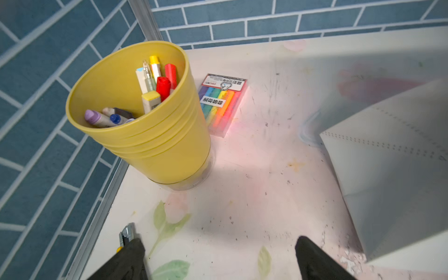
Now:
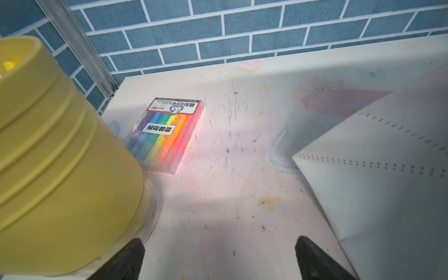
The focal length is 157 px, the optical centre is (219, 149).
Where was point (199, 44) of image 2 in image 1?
[248, 22]
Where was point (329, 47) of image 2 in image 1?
[382, 29]
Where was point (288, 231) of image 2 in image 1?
[306, 186]
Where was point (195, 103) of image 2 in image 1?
[242, 81]
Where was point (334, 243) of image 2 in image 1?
[339, 197]
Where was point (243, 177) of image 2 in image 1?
[277, 145]
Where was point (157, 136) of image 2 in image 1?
[211, 107]
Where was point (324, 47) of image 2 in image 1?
[376, 29]
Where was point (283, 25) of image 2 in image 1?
[336, 5]
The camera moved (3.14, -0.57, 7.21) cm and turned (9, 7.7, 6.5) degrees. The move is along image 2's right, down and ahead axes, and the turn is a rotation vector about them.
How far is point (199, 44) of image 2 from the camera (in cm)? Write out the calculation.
In image 1: (248, 22)
Lens distortion: small, but non-square pixels can throw off triangulation
Depth ≈ 36.7 cm
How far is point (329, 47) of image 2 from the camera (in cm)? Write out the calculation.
In image 1: (382, 29)
Lens distortion: small, but non-square pixels can throw off triangulation
Depth ≈ 37.5 cm
